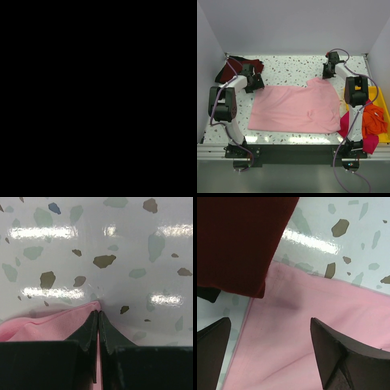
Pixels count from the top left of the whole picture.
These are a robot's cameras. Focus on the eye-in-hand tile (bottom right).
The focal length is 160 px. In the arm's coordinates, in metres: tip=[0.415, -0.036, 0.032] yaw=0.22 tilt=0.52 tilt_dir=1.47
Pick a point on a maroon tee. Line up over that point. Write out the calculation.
Maroon tee: pixel (207, 237)
Going straight down, the gripper lands at: (267, 311)
Offset right in the picture ≈ -0.039 m
Offset up in the picture ≈ 0.073 m
Picture right, in the arm's axes = (cos(yaw), sin(yaw)) = (cos(0.22), sin(0.22)) = (0.976, 0.218)
Picture up, in the arm's axes = (-sin(yaw), cos(yaw)) = (-0.218, 0.976)
Move = offset right * picture right + offset up * picture up = -0.039 * (0.976, 0.218) + 0.073 * (-0.218, 0.976) = (-0.054, 0.063) m
Goal = tip + move = (0.415, -0.036) + (-0.054, 0.063) = (0.361, 0.027) m
Length of the move = sqrt((-0.054)^2 + 0.063^2) = 0.083 m
Lined up before the move (within 0.02 m)? 0.083 >= 0.02, so no
